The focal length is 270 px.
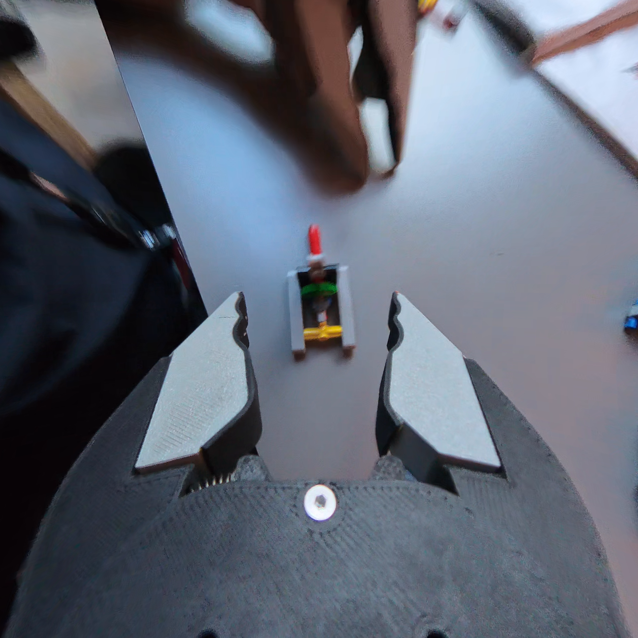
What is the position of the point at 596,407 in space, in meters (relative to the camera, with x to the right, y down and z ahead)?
(0.176, 0.056, 0.170)

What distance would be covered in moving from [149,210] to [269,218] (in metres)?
0.106

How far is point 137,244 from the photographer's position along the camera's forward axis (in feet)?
0.658

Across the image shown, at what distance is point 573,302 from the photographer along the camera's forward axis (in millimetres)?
185

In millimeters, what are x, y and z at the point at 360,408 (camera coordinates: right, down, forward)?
(25, 55, 166)

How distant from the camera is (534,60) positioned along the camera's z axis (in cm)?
23.1

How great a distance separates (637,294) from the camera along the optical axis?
188mm

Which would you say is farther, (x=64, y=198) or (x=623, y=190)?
(x=623, y=190)

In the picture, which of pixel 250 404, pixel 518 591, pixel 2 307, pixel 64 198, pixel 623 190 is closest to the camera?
pixel 518 591

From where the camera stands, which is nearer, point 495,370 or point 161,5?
point 495,370

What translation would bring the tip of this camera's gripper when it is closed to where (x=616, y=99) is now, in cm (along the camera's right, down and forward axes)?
(24.5, -16.6, 6.7)

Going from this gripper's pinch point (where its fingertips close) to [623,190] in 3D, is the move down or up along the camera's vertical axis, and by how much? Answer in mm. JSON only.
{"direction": "up", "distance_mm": 85}

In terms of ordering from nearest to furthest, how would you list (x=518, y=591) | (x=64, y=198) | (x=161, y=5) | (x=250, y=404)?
(x=518, y=591) < (x=250, y=404) < (x=64, y=198) < (x=161, y=5)

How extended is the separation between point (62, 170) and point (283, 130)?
0.160m

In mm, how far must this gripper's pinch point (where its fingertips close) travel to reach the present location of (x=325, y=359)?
45

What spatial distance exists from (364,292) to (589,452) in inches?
6.64

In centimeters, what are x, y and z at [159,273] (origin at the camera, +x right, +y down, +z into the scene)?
(-12.1, -3.5, 20.5)

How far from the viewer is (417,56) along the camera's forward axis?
0.760 feet

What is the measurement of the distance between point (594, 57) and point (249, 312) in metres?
0.362

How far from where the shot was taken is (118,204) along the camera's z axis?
8.13 inches

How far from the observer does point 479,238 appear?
0.194m

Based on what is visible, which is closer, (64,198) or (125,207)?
(64,198)

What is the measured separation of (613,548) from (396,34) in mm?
325

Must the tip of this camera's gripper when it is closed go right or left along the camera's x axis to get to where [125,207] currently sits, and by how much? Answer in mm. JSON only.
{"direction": "left", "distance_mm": 150}

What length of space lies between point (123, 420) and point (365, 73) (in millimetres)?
254

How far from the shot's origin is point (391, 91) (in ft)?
0.565

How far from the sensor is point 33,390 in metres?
0.131
